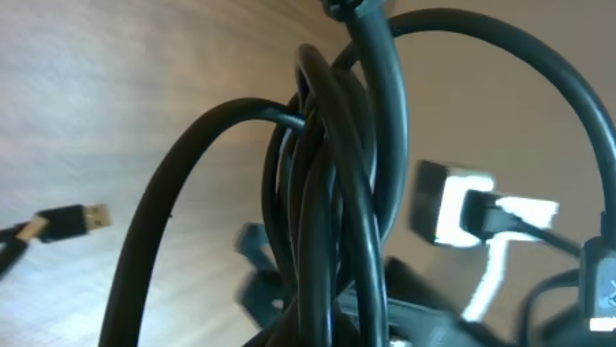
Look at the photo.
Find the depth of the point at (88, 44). 11 inches or so.
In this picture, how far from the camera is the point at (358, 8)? Around 3 inches.
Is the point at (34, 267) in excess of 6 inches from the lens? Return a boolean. True
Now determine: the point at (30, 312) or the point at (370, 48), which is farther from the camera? The point at (30, 312) sits farther back.
